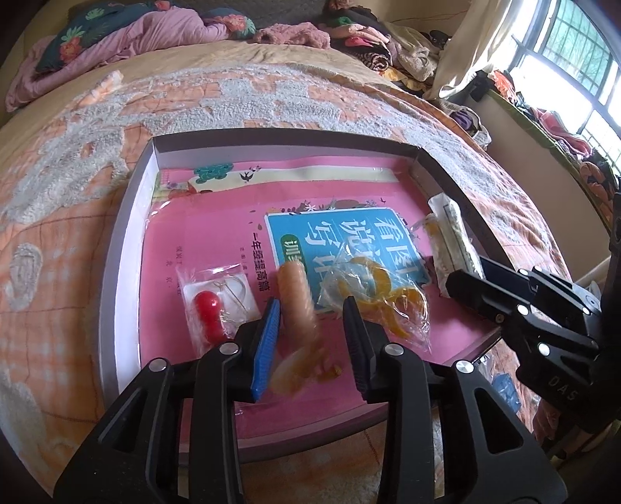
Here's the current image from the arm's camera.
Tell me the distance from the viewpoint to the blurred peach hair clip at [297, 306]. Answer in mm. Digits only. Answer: 126
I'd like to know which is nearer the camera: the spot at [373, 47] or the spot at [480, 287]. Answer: spot at [480, 287]
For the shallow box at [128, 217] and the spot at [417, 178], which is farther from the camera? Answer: spot at [417, 178]
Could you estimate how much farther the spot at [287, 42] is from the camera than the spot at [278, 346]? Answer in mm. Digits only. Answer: 767
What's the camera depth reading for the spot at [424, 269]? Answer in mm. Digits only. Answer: 183
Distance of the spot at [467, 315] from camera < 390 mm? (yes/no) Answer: yes
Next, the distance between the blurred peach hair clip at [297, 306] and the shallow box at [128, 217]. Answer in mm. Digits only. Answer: 120
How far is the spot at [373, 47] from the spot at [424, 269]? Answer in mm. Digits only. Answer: 1543
